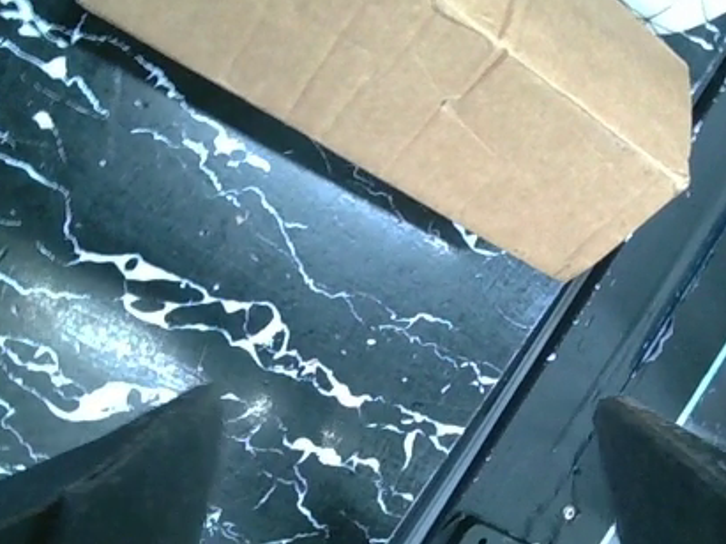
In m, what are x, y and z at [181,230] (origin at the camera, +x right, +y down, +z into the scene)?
(-0.080, -0.018, 0.314)

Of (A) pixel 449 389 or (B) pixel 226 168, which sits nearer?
(B) pixel 226 168

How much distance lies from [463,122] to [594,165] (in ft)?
0.189

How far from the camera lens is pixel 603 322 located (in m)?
0.407

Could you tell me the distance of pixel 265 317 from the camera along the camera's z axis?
1.098ft

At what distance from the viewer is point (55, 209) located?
295mm

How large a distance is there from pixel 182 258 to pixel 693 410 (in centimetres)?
34.6

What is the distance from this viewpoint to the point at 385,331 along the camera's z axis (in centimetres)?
35.8

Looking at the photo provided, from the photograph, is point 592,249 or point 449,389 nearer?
point 592,249

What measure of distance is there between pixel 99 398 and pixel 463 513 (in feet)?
0.703

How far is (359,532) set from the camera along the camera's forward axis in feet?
1.235

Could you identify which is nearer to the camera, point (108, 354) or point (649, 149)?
point (649, 149)

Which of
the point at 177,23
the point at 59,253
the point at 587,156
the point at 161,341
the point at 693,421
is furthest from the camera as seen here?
the point at 693,421

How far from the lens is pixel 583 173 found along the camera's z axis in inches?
10.91

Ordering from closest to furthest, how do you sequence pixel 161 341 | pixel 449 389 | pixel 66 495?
pixel 66 495 → pixel 161 341 → pixel 449 389

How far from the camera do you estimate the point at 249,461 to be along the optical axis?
34.6 cm

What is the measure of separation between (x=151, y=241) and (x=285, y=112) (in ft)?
0.309

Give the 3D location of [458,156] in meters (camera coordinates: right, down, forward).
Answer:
(0.038, -0.045, 0.273)

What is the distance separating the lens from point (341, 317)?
0.348m

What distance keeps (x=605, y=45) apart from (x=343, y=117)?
111mm

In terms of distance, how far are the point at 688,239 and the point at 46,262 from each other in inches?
13.96

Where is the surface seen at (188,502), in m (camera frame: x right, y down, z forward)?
(-0.031, 0.042, 0.124)

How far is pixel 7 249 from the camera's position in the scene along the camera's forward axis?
0.292 m
